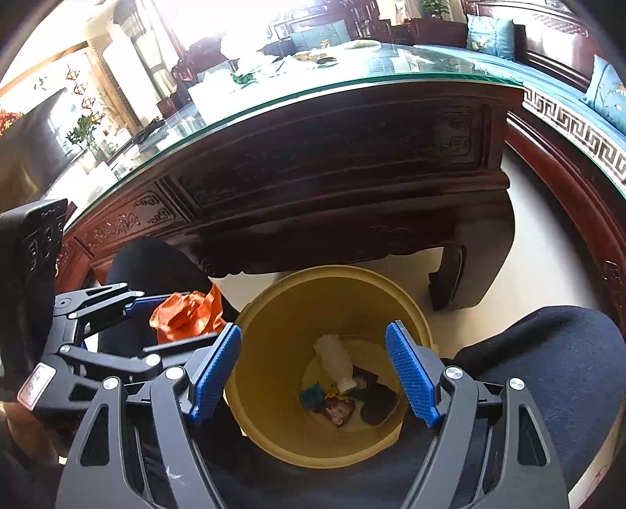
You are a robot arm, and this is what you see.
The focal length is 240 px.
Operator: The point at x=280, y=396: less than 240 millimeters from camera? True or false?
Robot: False.
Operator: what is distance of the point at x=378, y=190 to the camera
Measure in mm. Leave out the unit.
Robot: 279
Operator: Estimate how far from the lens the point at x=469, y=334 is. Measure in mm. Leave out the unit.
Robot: 449
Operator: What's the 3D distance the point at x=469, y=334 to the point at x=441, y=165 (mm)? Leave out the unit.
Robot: 403
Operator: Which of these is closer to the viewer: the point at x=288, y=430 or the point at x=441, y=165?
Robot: point at x=441, y=165
